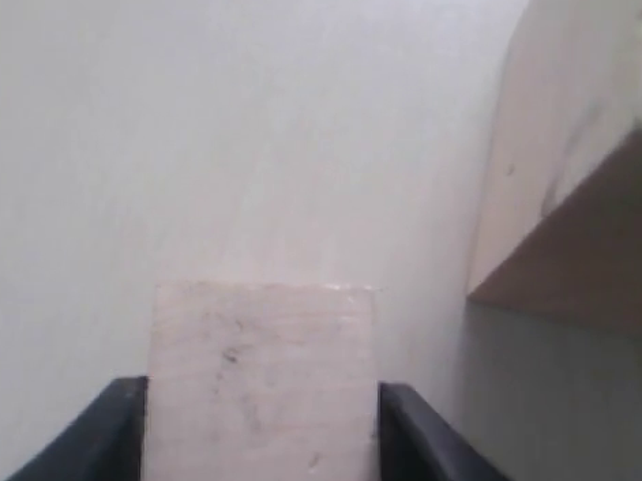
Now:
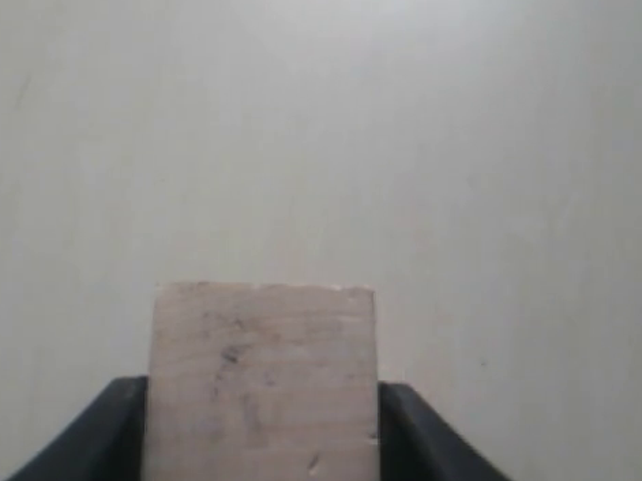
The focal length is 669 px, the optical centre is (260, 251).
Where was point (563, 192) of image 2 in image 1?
out of view
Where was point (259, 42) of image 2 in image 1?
out of view
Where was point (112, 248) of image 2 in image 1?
out of view
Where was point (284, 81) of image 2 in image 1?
out of view
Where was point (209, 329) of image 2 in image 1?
moved
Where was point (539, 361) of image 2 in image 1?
out of view
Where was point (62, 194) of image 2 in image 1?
out of view
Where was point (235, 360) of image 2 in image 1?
moved
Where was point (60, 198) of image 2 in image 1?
out of view
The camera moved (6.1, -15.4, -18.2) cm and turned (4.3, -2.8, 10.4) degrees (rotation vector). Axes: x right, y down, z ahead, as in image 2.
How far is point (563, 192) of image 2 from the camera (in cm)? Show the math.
In image 1: out of view, so can't triangulate
Depth ≈ 40.3 cm
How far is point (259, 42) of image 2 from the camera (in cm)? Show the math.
In image 1: out of view, so can't triangulate
Depth ≈ 48.2 cm
